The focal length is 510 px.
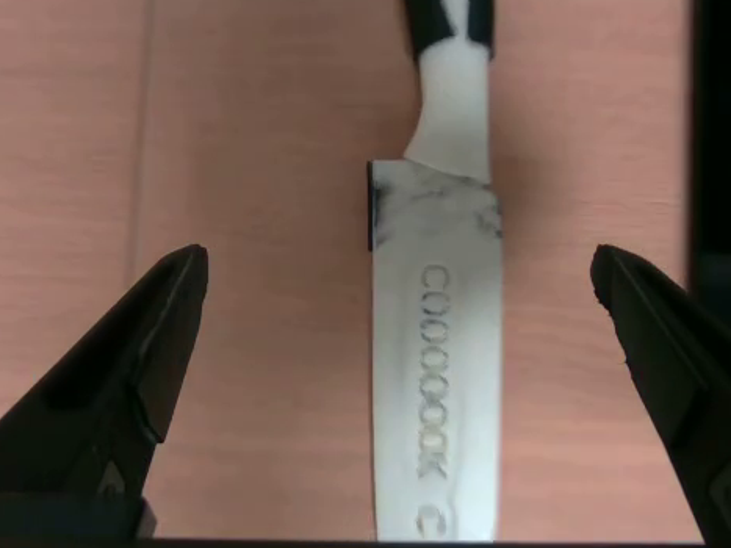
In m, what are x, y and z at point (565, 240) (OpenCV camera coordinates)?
(0.076, -0.013, 0.195)

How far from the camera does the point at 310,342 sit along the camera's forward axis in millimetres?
191

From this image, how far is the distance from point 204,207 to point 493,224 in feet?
0.357

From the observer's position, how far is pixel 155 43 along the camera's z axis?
20.1 cm

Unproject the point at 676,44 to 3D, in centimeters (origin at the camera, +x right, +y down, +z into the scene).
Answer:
(12.2, -9.0, 19.9)

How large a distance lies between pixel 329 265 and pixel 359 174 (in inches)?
1.46

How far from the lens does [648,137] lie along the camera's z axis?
0.198m

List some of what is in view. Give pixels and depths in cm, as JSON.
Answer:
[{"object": "knife", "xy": [434, 349], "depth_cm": 17.7}]

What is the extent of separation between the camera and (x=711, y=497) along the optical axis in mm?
86

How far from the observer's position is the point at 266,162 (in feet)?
0.647

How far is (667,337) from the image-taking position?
3.77 inches

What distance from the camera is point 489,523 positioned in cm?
17.7

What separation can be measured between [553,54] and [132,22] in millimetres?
168

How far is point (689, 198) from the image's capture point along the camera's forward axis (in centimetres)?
19.6

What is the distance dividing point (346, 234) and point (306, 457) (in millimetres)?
84
